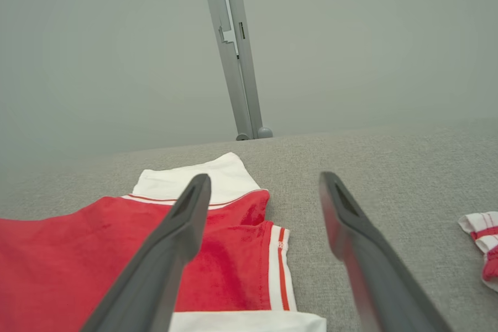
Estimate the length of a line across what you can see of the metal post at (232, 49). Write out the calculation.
Physical span ≈ 7.5 cm
Edge pixels: (219, 52), (250, 46)
Apparent span = √((250 - 219)² + (52 - 46)²) = 32 px
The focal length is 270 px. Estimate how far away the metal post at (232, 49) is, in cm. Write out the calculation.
Distance from the camera = focal length × physical span / apparent span = 270 × 7.5 / 32 = 63.3 cm
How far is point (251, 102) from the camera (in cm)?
70.6
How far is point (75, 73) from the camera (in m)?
0.702
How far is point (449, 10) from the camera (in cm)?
54.8
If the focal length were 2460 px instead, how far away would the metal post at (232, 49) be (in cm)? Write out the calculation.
Distance from the camera = focal length × physical span / apparent span = 2460 × 7.5 / 32 = 576.6 cm
